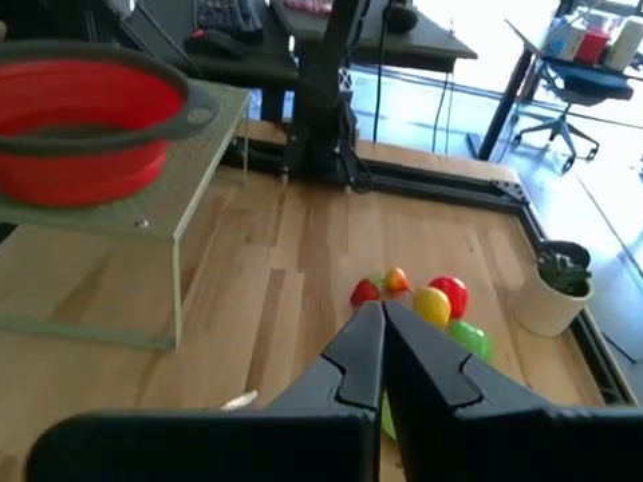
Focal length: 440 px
Depth-wise, point (401, 295) exceeds the pale green perforated stand at pixel (97, 220) by 7.7 inches.
The estimated depth of point (205, 173) from the camera is 17.1 inches.
Looking through the camera, point (213, 234) is about 23.4 inches away.
Of point (476, 328) and point (460, 109), the lower depth value goes to point (476, 328).
The camera sees point (399, 129) at a depth of 115.5 inches.
Measured from the camera, point (66, 126) is 17.2 inches away.
